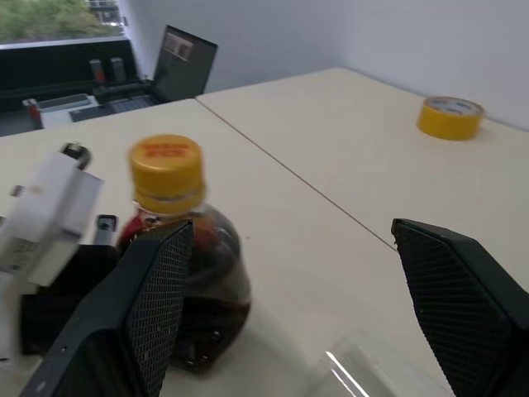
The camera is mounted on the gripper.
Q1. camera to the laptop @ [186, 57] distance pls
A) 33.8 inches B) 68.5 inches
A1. A

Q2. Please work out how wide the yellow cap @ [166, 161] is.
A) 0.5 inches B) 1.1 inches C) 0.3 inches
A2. B

